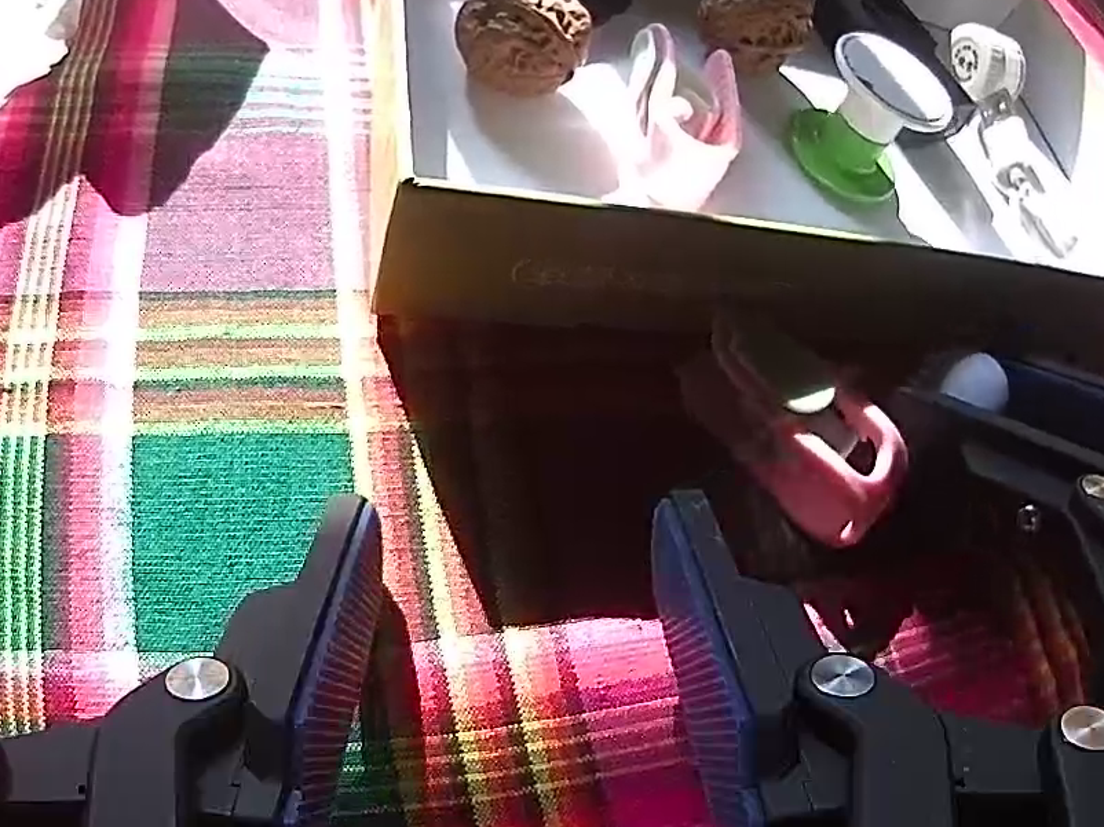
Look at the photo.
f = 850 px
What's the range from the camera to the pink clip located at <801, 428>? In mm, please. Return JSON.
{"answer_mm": 141}
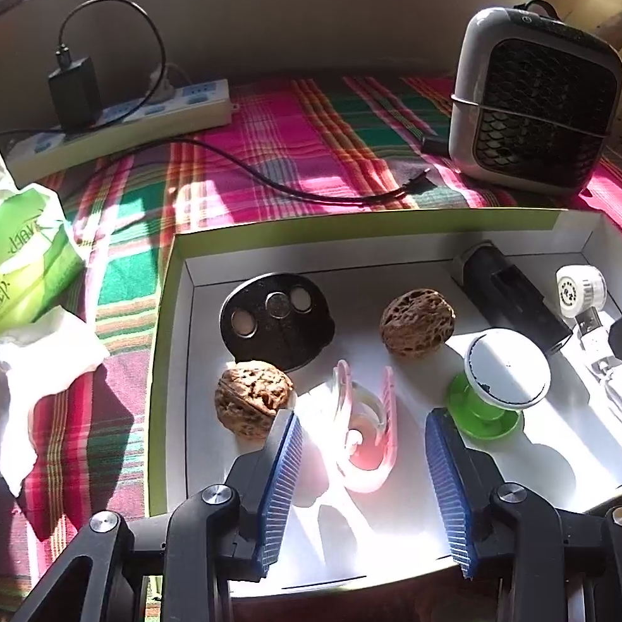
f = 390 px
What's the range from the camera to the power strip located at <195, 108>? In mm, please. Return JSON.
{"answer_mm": 283}
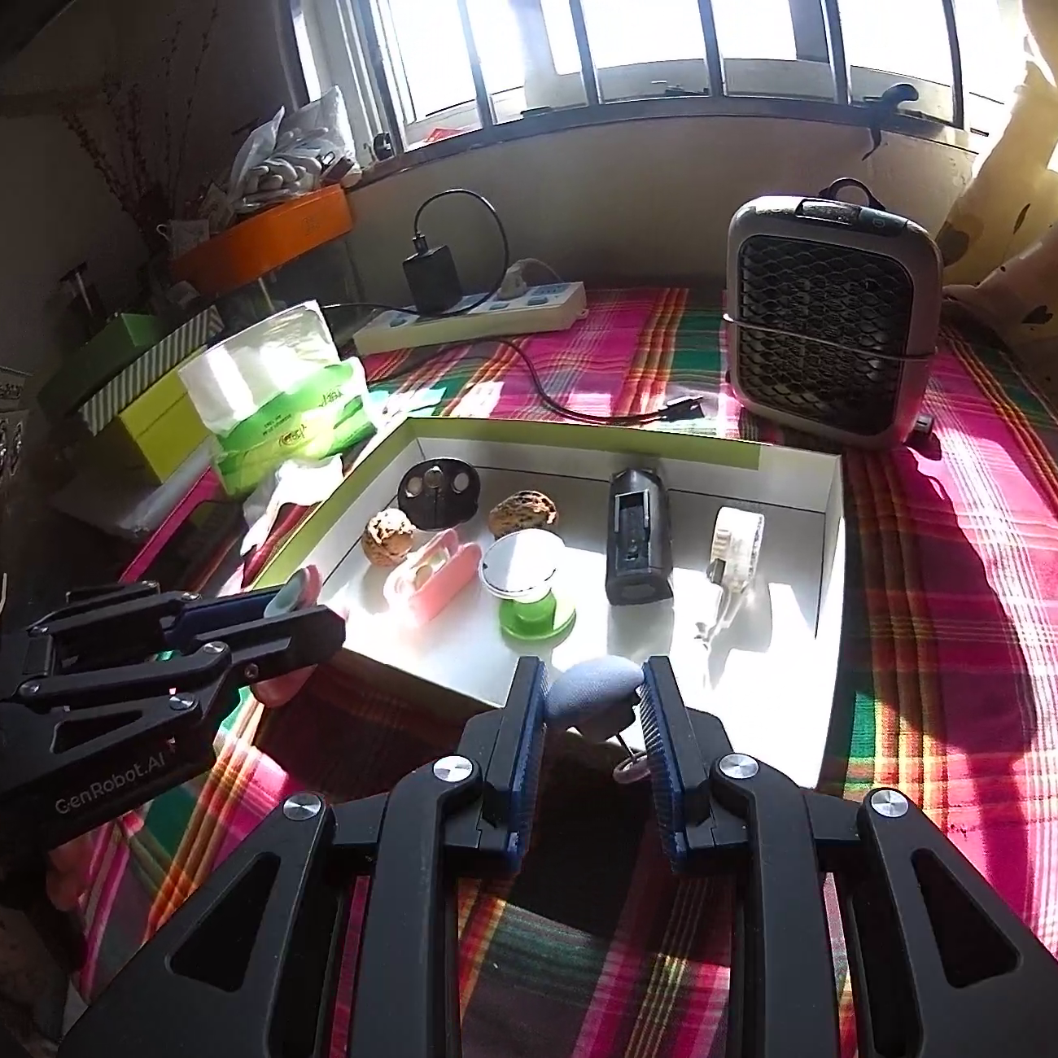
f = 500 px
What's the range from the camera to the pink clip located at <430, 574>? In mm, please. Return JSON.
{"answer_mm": 222}
